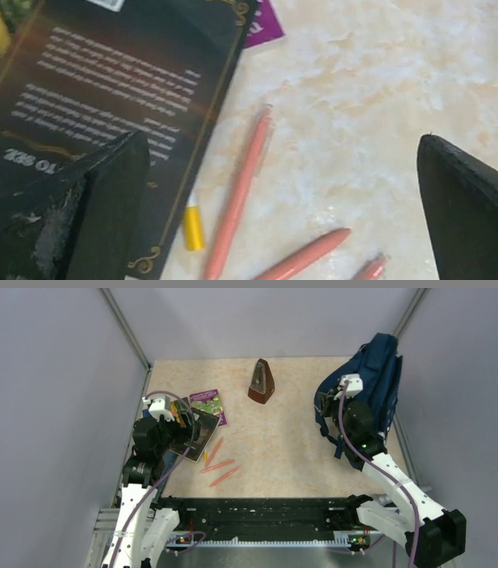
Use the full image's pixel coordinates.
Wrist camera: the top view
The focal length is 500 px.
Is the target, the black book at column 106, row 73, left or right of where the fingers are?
Left
